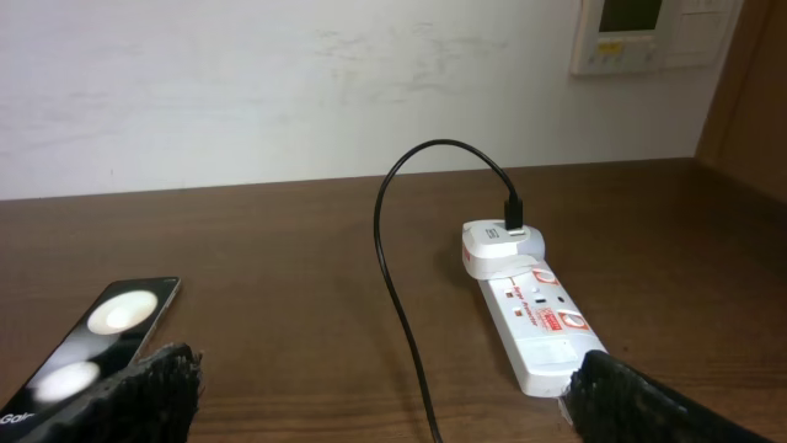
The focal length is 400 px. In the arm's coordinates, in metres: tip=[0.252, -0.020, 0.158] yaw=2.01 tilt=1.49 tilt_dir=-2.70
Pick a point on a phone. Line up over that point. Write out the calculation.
Phone: at (102, 343)
Going straight down, the gripper lands: below the image
Error right in the image ≈ -0.246 m
Error up in the image ≈ 0.168 m
Image right, in the arm's axes = (cos(yaw), sin(yaw)) = (cos(2.01), sin(2.01)) = (-0.425, 0.905)
Image up, in the arm's axes = (-sin(yaw), cos(yaw)) = (-0.905, -0.425)
Move = error right · image right + error up · image up = -0.246 · (-0.425, 0.905) + 0.168 · (-0.905, -0.425) = (-0.047, -0.294) m
Target = tip + move = (0.252, -0.020) + (-0.047, -0.294) = (0.205, -0.314) m
Length of the move = √((-0.047)² + (-0.294)²) = 0.298 m
Lined up before moving (within 0.02 m)? 0.298 ≥ 0.02, so no
